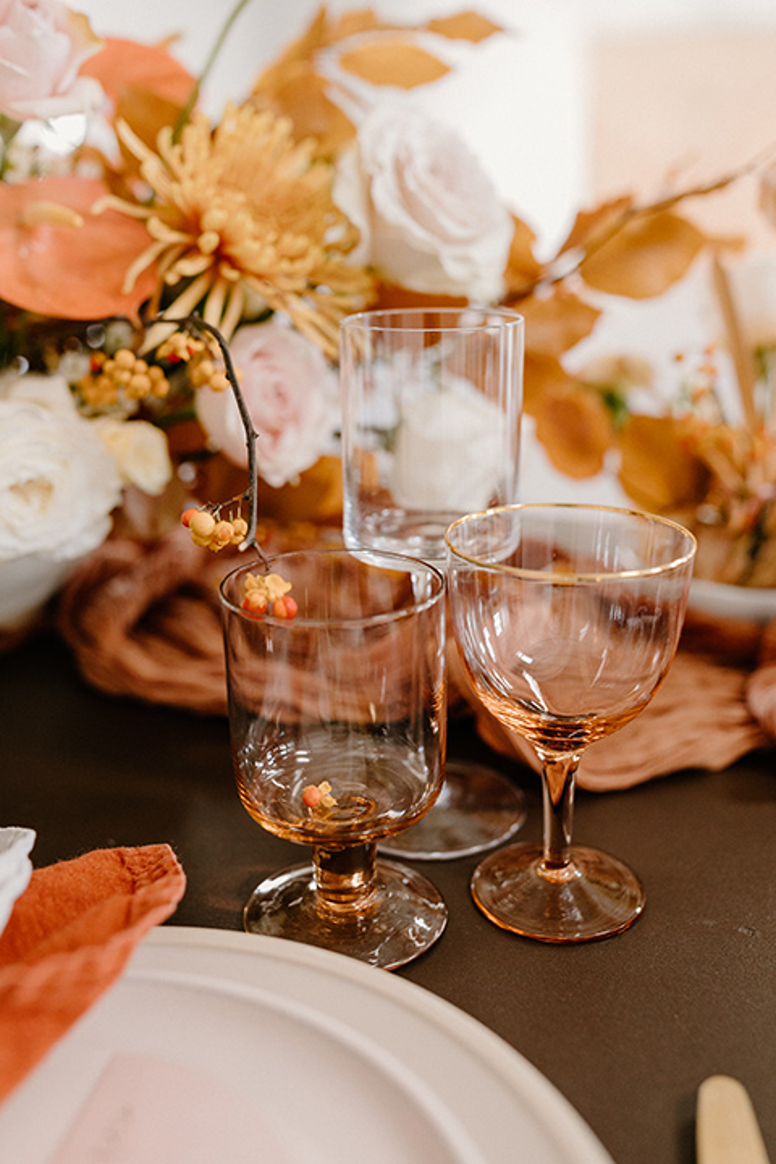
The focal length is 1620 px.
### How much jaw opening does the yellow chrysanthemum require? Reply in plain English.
The span of the yellow chrysanthemum from edge to edge is 11.5 cm.

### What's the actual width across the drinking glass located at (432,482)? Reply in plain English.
The drinking glass located at (432,482) measures 6.7 cm across.

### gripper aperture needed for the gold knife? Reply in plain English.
Width-wise, the gold knife comes in at 1.7 cm.

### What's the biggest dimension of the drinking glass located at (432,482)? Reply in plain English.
The estimated length of the drinking glass located at (432,482) is 21.3 cm.

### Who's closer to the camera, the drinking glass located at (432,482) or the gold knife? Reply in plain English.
Comparing the drinking glass located at (432,482) with the gold knife, the nearer to the camera is the gold knife.

